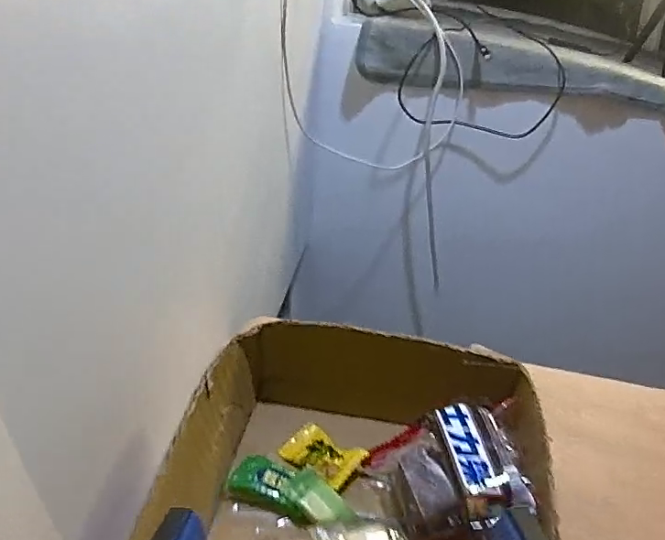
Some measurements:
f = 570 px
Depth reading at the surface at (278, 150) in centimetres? 55.7 cm
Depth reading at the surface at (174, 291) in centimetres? 32.6 cm
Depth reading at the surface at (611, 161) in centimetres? 68.7 cm
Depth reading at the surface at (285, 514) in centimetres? 26.9 cm
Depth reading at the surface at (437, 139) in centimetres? 72.3 cm
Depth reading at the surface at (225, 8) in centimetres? 33.6 cm
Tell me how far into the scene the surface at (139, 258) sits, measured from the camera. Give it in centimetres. 27.1 cm
